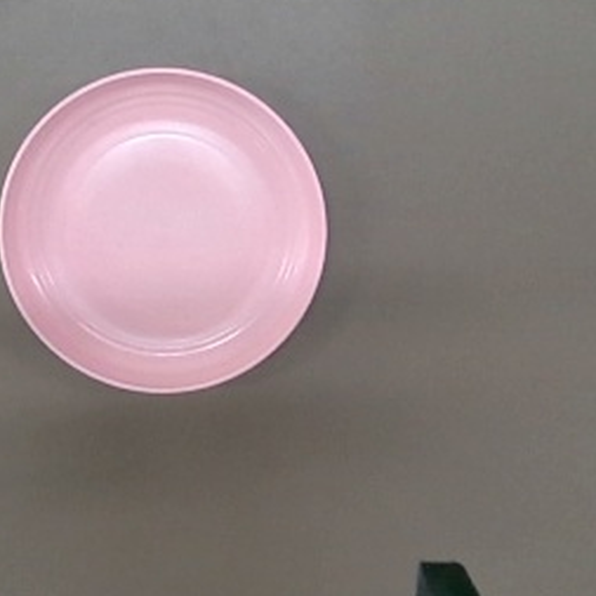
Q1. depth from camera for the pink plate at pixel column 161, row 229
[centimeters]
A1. roughly 57.2 cm

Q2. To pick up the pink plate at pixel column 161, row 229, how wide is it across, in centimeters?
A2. roughly 19.7 cm

